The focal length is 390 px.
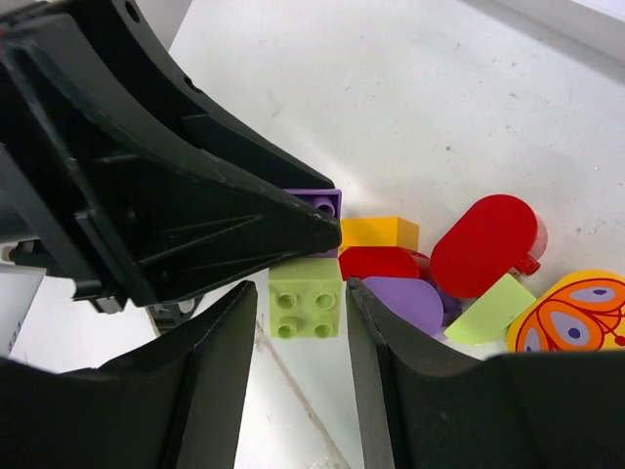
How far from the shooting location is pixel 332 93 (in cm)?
33.2

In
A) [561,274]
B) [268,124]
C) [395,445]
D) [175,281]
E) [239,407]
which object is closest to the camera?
[395,445]

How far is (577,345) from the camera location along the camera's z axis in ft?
0.563

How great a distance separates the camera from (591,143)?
20.6cm

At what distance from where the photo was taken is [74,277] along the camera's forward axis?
0.136m

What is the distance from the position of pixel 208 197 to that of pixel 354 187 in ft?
0.592

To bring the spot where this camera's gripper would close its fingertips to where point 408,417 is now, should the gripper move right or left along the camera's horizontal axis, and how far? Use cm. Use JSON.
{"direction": "right", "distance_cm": 1.9}

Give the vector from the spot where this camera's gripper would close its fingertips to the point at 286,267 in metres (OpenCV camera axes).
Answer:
(-0.007, -0.006, 0.015)

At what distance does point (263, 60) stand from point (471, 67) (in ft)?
0.748

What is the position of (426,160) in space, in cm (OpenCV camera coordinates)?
(7.8, -5.3, 26.7)

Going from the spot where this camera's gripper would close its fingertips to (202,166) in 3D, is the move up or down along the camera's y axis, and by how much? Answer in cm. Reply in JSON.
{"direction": "up", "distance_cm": 4.3}

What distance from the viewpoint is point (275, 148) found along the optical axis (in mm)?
169

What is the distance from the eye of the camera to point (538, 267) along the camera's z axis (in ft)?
0.672

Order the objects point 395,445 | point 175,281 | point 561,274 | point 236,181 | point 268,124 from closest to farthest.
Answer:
point 395,445 → point 236,181 → point 175,281 → point 561,274 → point 268,124

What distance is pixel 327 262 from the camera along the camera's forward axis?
6.56 inches

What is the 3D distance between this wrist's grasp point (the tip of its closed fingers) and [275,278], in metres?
0.012

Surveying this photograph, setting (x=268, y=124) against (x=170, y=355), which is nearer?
(x=170, y=355)

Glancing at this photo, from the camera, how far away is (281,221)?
0.150m

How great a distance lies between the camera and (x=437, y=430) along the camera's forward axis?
0.049 metres

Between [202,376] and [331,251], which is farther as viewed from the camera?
[331,251]

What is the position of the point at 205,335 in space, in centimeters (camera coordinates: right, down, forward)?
(-2.6, 2.3, 9.1)

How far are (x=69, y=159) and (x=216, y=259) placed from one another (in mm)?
65

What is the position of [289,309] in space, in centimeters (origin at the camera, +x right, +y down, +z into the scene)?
(-1.0, 2.9, 15.5)

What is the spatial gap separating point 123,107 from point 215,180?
0.034 m

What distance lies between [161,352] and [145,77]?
0.109m

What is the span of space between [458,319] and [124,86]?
0.626 ft

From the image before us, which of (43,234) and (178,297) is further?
(178,297)
